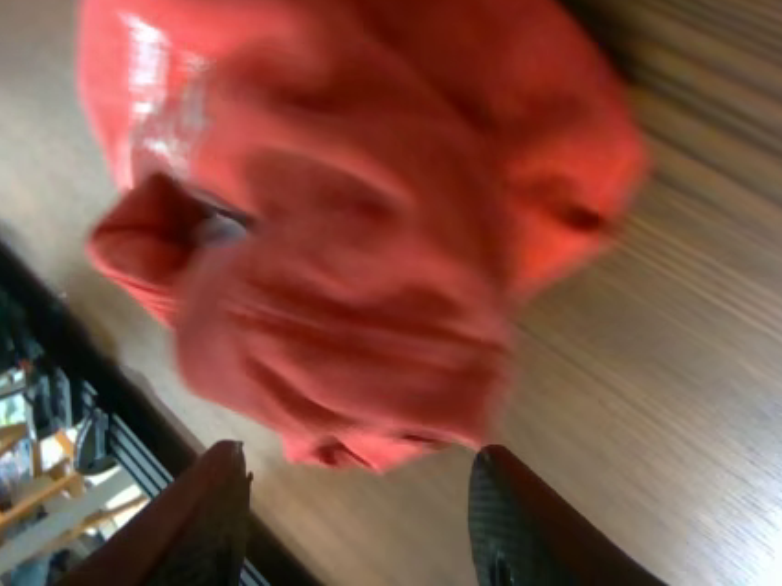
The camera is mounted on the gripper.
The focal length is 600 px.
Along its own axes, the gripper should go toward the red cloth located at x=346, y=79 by 0.003m to the left and 0.049m up.
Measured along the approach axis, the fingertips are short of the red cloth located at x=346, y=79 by 0.082m.
